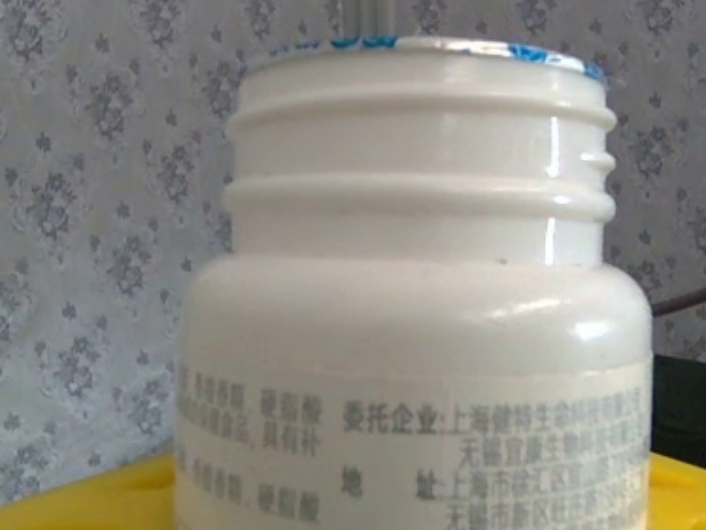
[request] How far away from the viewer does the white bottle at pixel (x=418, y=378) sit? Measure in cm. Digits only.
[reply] 5.0
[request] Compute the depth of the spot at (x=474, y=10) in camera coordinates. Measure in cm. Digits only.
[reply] 71.6
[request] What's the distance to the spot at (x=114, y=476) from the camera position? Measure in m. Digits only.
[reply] 0.081
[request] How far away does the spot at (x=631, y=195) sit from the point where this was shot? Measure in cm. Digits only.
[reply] 67.9
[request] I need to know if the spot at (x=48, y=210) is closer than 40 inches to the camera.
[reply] Yes.
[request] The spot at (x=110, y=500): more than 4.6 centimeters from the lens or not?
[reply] Yes.
